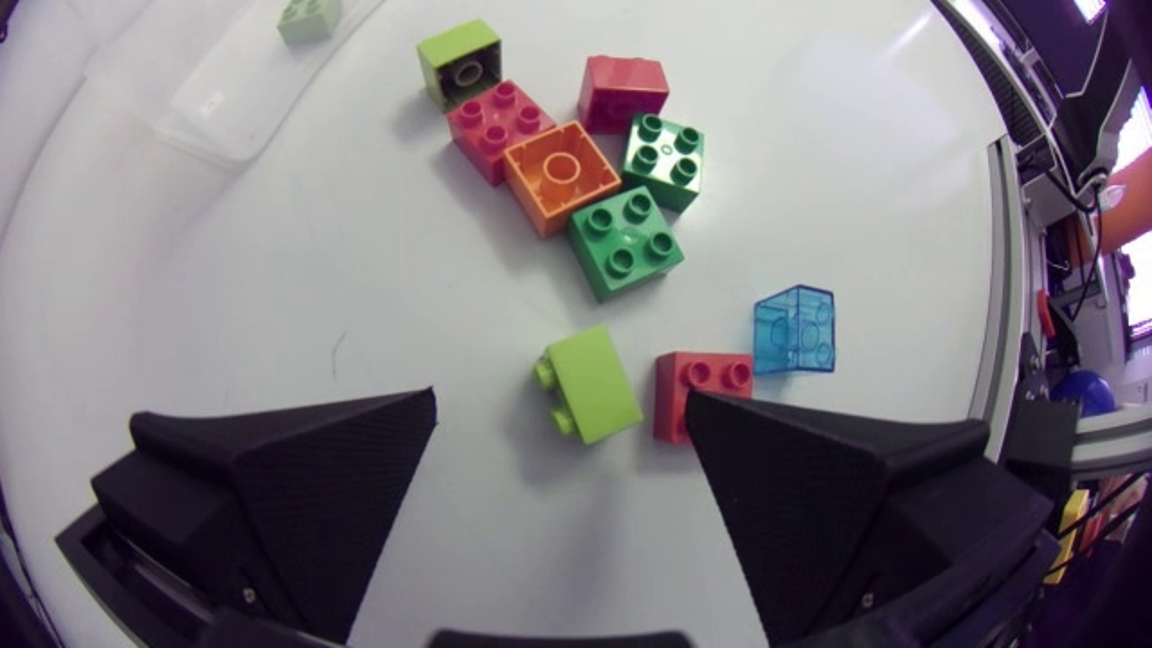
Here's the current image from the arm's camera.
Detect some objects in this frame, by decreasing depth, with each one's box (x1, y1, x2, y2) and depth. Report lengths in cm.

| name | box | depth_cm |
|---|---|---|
| lime green toy block | [277, 0, 342, 45] | 16.2 |
| lime green toy block | [621, 113, 704, 211] | 15.1 |
| orange toy block | [504, 121, 621, 238] | 14.7 |
| red toy block | [446, 81, 556, 185] | 14.6 |
| lime green toy block | [418, 20, 502, 112] | 14.5 |
| red toy block | [578, 56, 670, 133] | 14.3 |
| lime green toy block | [567, 187, 684, 302] | 14.0 |
| red toy block | [653, 351, 752, 443] | 13.2 |
| translucent blue toy block | [754, 284, 835, 374] | 12.9 |
| lime green toy block | [535, 324, 643, 445] | 11.5 |

